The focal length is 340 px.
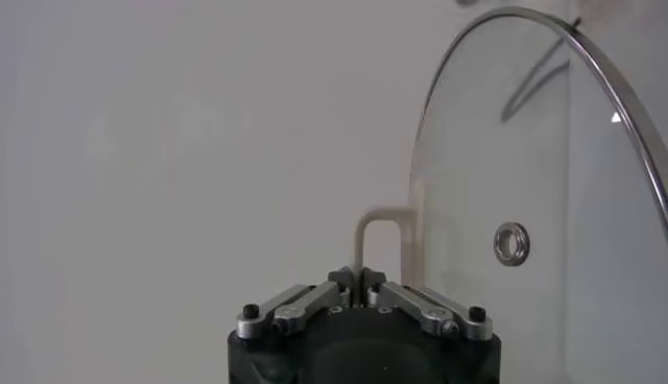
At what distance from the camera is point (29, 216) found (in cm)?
59.4

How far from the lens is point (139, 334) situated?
584 mm

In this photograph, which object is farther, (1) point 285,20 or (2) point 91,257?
(2) point 91,257

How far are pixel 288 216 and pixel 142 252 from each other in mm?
261

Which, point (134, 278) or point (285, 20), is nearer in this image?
point (285, 20)

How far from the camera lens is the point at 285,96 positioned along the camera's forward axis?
544 mm

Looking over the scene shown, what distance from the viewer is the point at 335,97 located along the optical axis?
534 mm

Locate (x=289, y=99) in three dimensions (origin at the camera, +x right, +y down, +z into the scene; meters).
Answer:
(-0.073, -0.148, 0.543)

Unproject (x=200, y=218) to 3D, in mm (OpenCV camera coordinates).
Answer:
(-222, 41, 564)

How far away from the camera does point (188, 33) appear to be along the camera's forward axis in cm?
55.6

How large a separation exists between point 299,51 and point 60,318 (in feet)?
2.020

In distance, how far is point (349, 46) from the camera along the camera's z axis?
0.528 meters

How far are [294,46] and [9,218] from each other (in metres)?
0.580

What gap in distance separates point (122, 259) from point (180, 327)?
0.152m

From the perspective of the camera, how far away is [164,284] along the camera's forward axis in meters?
0.572

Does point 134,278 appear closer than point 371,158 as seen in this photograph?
No

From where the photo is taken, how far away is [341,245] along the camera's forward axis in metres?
0.541

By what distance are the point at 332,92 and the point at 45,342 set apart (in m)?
0.659

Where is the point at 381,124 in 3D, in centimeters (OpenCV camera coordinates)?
(7.0, -10.5, 52.6)

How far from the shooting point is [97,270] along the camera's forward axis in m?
0.586

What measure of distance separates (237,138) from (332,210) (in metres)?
0.193
